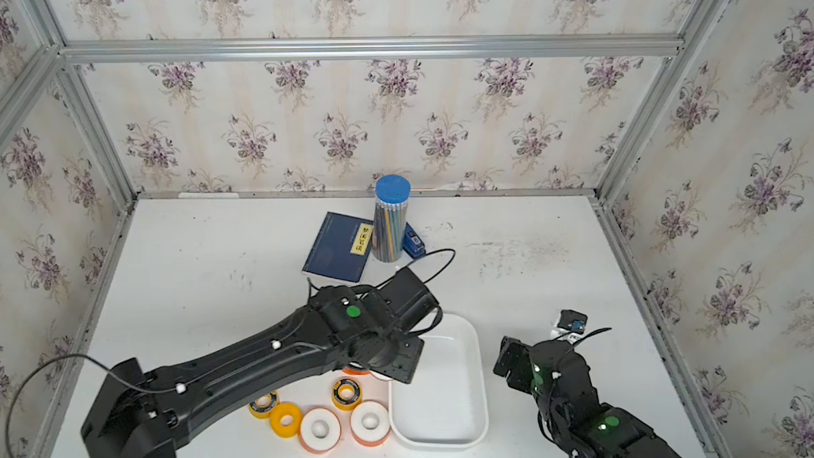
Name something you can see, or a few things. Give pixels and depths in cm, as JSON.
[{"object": "orange tape roll", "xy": [369, 418], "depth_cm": 87.5}, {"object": "plain yellow tape roll", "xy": [285, 419], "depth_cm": 87.8}, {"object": "yellow black tape roll", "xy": [346, 394], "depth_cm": 90.4}, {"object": "orange tape roll", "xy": [320, 428], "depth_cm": 86.4}]
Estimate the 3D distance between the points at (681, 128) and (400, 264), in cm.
63.8
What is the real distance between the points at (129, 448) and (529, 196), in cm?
107.8
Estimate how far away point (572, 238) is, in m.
1.155
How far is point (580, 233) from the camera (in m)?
1.182
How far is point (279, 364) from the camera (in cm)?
48.8
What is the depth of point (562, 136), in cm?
117.1
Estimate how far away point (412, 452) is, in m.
0.843
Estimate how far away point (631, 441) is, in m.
0.586
